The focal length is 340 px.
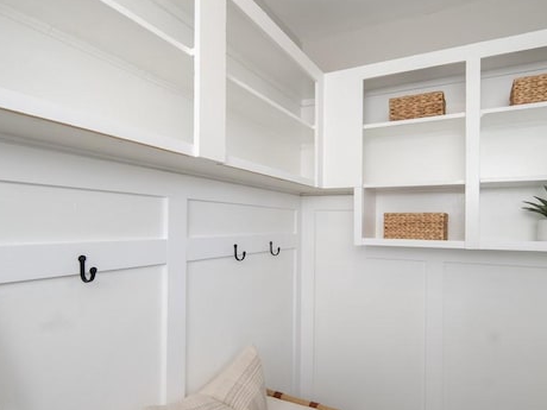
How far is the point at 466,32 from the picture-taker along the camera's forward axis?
1.91 meters

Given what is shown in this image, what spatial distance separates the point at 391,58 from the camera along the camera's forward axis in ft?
6.97

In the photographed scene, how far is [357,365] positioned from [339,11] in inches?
85.0

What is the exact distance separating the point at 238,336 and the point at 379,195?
118 centimetres

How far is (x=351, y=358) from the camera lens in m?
2.14

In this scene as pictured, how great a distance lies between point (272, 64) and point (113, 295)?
1336 millimetres

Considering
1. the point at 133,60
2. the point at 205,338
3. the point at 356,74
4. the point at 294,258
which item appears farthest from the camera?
the point at 294,258

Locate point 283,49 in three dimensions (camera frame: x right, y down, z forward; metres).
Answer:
(0.05, -0.71, 1.62)

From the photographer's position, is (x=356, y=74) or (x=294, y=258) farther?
(x=294, y=258)

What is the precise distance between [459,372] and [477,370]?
0.10 m

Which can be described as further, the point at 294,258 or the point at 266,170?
the point at 294,258

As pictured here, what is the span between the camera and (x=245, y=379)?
152 centimetres

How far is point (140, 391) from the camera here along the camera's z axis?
1278mm

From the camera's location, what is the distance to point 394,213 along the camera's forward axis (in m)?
1.96

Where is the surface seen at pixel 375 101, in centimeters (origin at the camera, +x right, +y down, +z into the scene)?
(66, -66, 218)

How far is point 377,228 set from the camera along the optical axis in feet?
6.99

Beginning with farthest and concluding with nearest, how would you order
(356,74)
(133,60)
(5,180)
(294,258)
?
(294,258) → (356,74) → (133,60) → (5,180)

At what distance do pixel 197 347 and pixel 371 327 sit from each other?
1.11 meters

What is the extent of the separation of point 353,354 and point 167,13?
208 cm

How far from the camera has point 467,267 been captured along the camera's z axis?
5.92 feet

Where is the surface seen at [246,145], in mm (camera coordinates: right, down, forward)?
(-134, -315, 1881)

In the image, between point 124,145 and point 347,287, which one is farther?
point 347,287

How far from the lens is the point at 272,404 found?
1.69 metres
